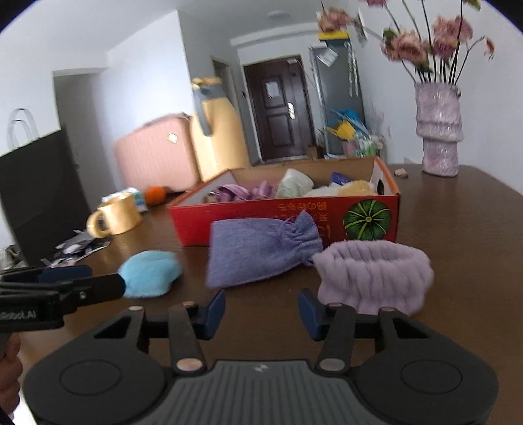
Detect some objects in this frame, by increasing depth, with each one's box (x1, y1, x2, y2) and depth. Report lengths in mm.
- purple cloth: [312, 240, 433, 315], 167 mm
- purple cloth: [207, 211, 323, 288], 267 mm
- light blue cloth: [119, 251, 183, 298], 270 mm
- red cardboard box: [168, 157, 400, 246], 281 mm
- pink ceramic vase: [415, 83, 464, 177], 419 mm
- purple cloth: [215, 180, 274, 202], 433 mm
- pink flower: [381, 43, 401, 61], 444 mm
- yellow mug: [87, 193, 142, 238], 508 mm
- yellow thermal jug: [191, 77, 250, 181], 573 mm
- pink suitcase: [115, 113, 200, 192], 657 mm

